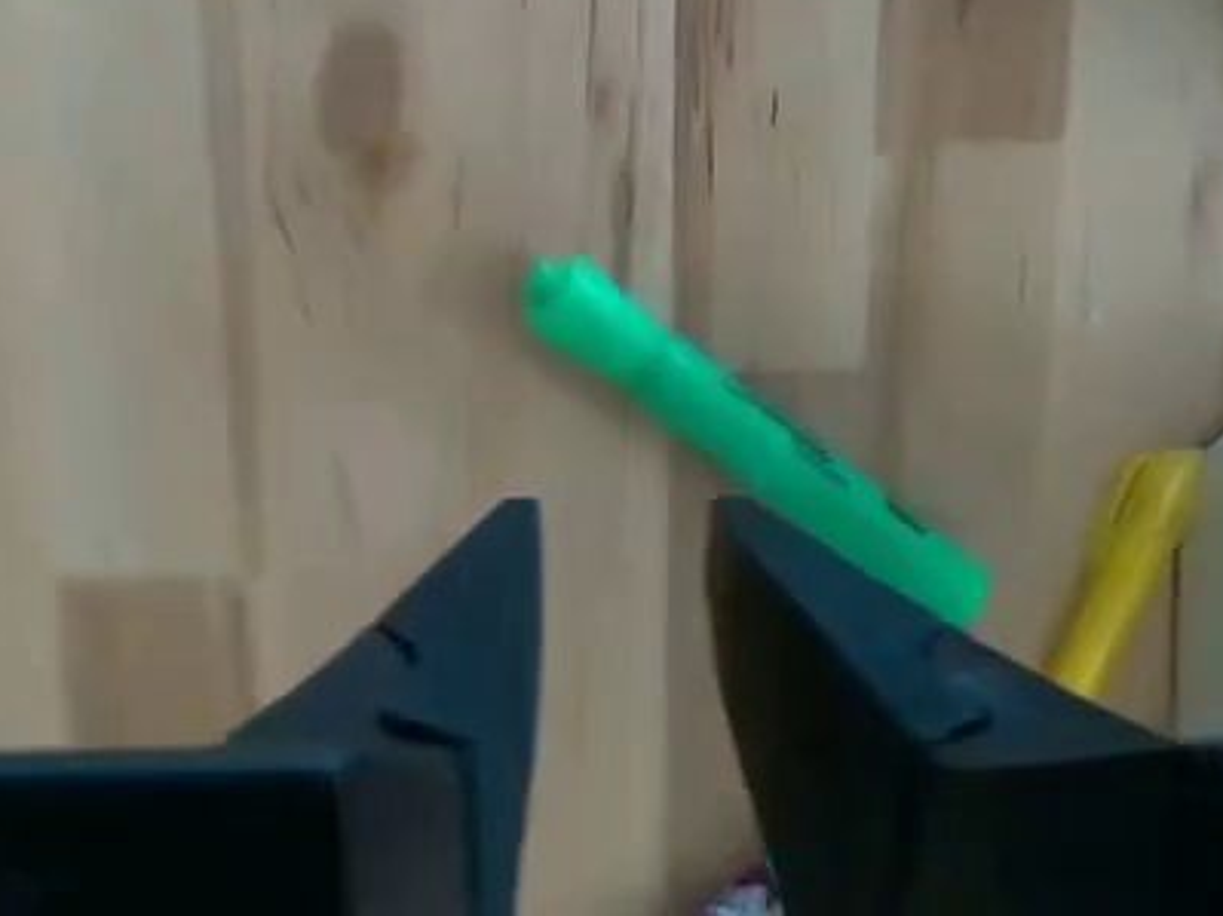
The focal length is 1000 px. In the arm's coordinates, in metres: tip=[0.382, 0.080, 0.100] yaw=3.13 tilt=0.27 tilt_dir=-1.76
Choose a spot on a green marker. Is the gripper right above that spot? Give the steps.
Green marker: pixel (752, 439)
Where the gripper would land: (566, 403)
Error right in the picture ≈ 0.038 m
Error up in the picture ≈ -0.006 m
Picture right, in the arm's axes = (cos(yaw), sin(yaw)) = (cos(3.13), sin(3.13)) = (-1.000, 0.012)
Picture up, in the arm's axes = (-sin(yaw), cos(yaw)) = (-0.012, -1.000)
Move = error right × picture right + error up × picture up = 0.038 × (-1.000, 0.012) + (-0.006) × (-0.012, -1.000) = (-0.038, 0.006) m
Target = tip + move = (0.382, 0.080) + (-0.038, 0.006) = (0.344, 0.086) m
Distance to move = √((-0.038)² + 0.006²) = 0.038 m
Lined up (within 0.02 m)? 0.038 ≥ 0.02, so no
